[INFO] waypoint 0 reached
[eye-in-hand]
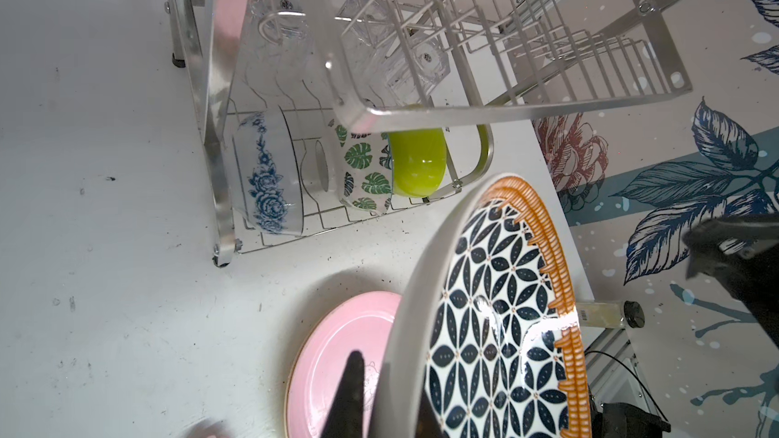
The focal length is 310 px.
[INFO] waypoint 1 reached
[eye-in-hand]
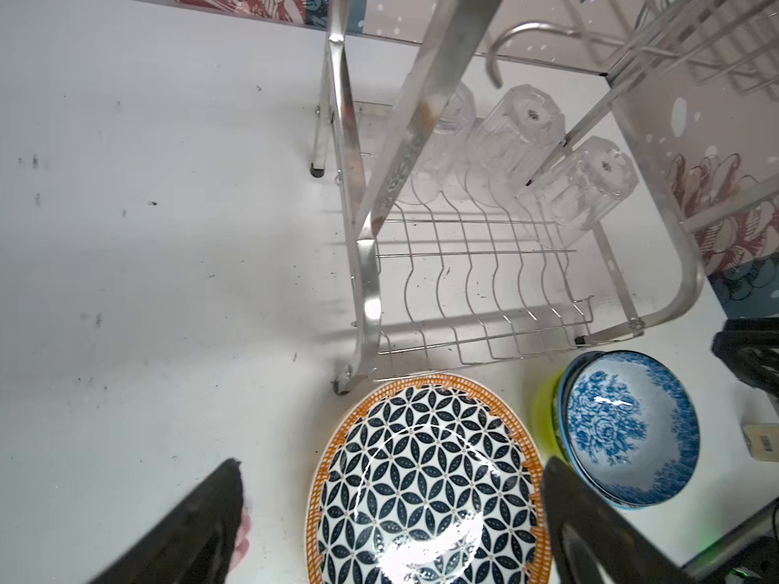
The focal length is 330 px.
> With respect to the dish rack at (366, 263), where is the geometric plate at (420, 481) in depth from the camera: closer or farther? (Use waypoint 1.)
farther
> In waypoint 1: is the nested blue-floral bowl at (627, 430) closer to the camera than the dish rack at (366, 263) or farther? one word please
farther
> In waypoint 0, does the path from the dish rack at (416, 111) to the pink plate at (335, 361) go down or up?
down
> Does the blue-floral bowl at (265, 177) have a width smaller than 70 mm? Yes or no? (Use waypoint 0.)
yes
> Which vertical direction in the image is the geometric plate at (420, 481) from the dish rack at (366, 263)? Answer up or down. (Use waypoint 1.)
down
